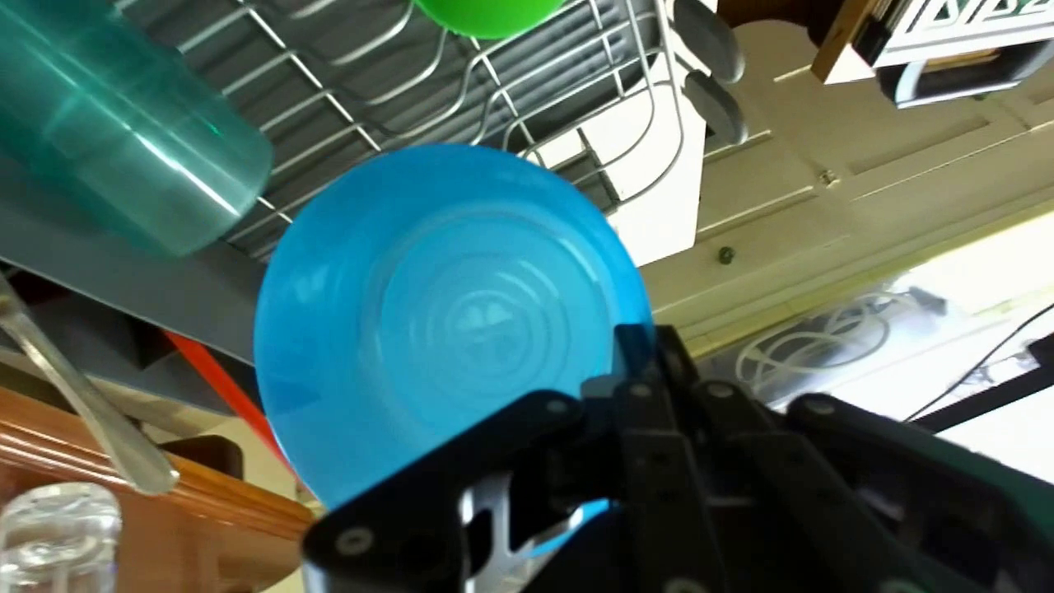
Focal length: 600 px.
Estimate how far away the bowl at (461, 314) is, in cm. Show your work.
Actual size ≈ 11.2 cm
Edges: (257, 377), (605, 219)
Apparent size = √((605 − 257)² + (377 − 219)²) = 382 px
Distance = focal length × actual size ÷ apparent size = 600 × 11.2 ÷ 382 = 17.6 cm
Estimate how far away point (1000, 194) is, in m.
1.086
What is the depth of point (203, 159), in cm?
29.6
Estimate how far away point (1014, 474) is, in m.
0.100
